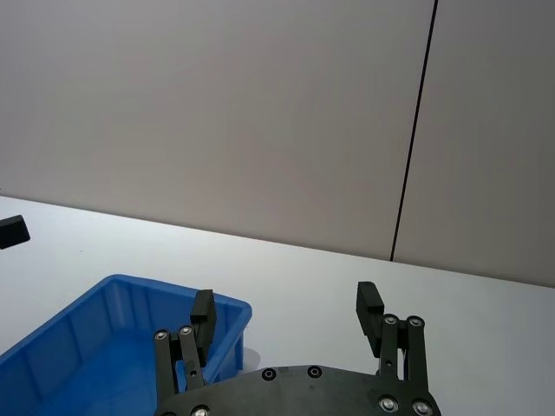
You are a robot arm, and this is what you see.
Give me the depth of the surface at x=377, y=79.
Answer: 47.4 centimeters
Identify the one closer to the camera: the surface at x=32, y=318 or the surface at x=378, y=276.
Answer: the surface at x=32, y=318
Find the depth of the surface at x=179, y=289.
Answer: 37.2 centimeters
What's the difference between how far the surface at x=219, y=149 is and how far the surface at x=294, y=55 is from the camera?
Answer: 8.6 centimeters
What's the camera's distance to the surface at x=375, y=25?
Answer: 45.2 centimeters
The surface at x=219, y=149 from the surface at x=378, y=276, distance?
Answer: 33.1 centimeters
